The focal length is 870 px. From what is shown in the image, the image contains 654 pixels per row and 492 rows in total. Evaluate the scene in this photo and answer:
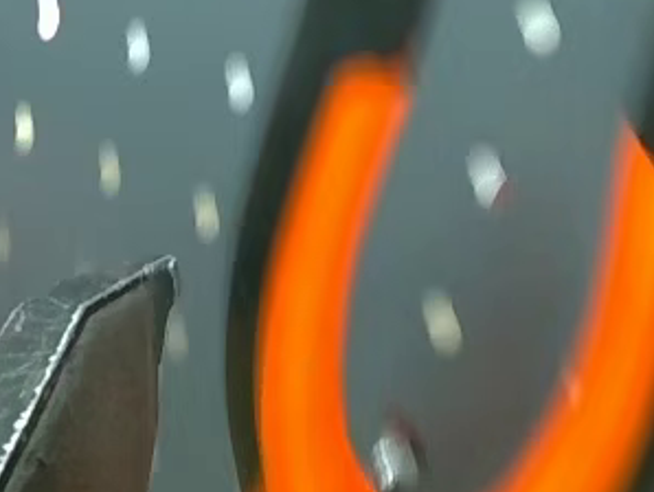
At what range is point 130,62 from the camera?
17.6cm

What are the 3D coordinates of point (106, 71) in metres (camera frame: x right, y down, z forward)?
(-0.045, -0.036, 0.179)

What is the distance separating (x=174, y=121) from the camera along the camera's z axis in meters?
0.17

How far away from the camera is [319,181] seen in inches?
4.43

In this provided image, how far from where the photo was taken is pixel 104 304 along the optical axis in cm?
8.4

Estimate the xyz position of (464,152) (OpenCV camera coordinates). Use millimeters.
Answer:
(22, -15, 141)

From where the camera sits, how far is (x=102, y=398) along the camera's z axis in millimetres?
79

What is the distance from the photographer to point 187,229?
17.0 centimetres

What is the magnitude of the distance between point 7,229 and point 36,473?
0.14 m

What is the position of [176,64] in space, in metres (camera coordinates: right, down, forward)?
(-0.029, -0.035, 0.170)

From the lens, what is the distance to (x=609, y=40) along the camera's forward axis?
131 millimetres

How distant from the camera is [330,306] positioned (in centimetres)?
11.8

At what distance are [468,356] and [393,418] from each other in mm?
17

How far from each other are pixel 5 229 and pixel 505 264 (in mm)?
115

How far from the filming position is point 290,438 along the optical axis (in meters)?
0.12
